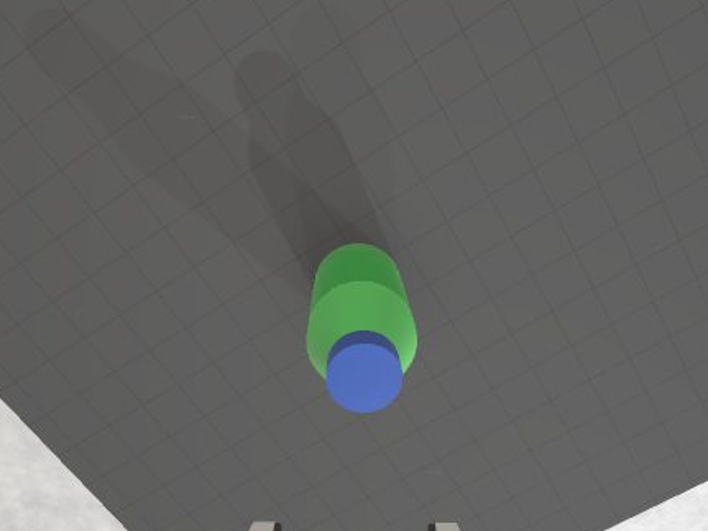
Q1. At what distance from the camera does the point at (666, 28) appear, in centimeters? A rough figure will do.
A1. 30 cm

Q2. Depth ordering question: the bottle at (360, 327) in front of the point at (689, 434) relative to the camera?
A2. yes

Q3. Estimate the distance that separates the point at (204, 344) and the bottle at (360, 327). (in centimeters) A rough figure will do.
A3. 14 cm

